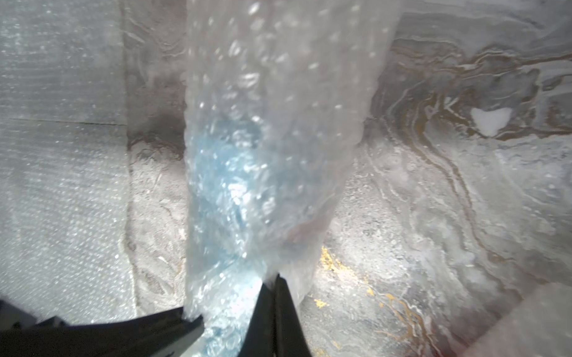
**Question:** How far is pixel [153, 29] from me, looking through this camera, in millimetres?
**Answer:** 205

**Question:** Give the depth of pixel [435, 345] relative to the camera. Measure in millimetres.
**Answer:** 173

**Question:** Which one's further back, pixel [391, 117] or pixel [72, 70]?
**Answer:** pixel [72, 70]

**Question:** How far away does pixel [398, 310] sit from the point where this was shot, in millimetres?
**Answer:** 177

